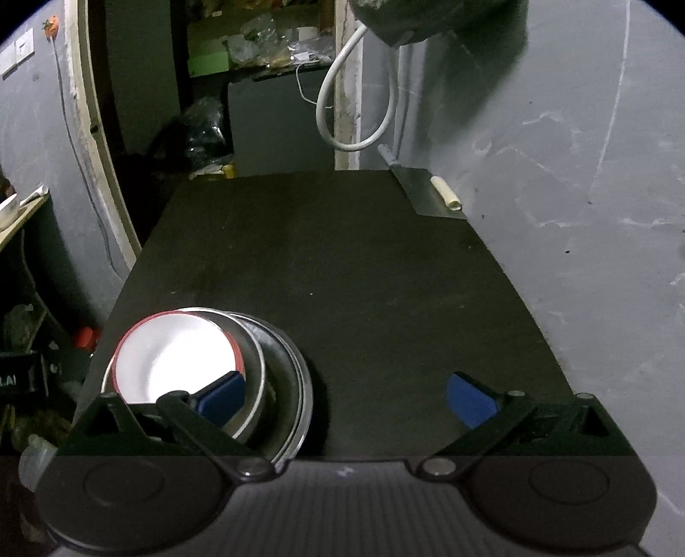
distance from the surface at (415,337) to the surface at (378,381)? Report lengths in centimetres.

~6.1 centimetres

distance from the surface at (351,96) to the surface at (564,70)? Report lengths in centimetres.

~60.2 centimetres

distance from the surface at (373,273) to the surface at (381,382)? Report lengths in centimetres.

~13.8 centimetres

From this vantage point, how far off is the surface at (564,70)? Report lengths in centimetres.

~19.4 centimetres

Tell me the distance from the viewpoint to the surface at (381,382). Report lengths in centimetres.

~25.8 centimetres

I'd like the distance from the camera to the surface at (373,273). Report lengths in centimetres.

~35.5 centimetres

